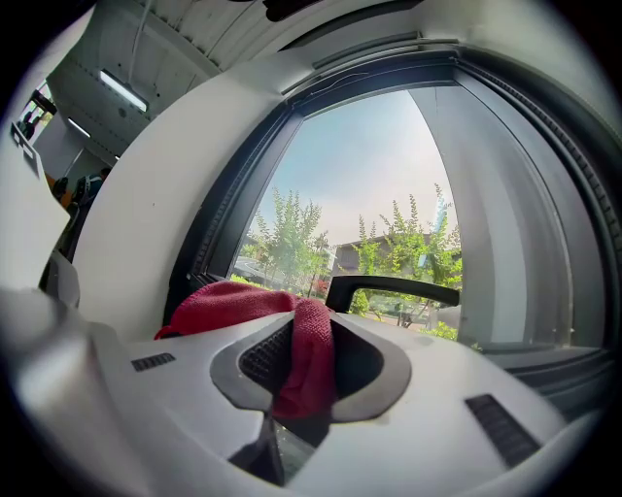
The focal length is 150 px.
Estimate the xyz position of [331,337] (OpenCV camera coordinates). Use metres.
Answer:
(0.011, 0.057, 0.081)

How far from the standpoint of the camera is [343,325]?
0.261 ft

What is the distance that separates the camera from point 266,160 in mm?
430

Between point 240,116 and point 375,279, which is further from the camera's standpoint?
point 240,116

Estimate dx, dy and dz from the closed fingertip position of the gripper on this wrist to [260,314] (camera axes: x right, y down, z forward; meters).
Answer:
(-0.038, 0.007, 0.007)

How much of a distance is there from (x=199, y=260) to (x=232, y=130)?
1.317 ft

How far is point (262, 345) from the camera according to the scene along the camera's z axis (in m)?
0.063

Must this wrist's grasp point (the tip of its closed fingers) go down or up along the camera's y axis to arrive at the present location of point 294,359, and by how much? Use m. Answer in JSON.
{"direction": "down", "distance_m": 0.020}

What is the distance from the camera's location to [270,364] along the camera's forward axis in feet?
0.222

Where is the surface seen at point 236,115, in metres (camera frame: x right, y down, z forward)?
(-0.253, -0.421, 0.354)

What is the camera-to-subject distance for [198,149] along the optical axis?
286 millimetres

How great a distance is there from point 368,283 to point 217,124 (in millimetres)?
543

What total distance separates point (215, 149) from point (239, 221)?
0.733 ft

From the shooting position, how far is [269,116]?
1.510ft

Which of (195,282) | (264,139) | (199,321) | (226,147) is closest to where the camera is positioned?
(199,321)

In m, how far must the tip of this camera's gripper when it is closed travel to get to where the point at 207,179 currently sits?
0.420

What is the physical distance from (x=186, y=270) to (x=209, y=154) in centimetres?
31.2

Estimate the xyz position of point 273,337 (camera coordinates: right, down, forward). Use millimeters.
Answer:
(-22, 51, 72)

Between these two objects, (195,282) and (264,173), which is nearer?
(195,282)

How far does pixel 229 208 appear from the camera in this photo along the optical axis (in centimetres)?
34.7

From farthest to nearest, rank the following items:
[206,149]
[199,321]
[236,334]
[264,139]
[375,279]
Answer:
1. [264,139]
2. [206,149]
3. [375,279]
4. [199,321]
5. [236,334]

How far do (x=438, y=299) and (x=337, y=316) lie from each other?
0.092 m

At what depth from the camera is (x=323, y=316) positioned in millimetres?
88

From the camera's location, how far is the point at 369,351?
6.0cm

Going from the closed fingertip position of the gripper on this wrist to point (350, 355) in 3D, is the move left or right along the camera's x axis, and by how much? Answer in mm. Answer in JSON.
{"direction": "right", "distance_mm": 28}

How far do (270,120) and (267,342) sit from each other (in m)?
0.682
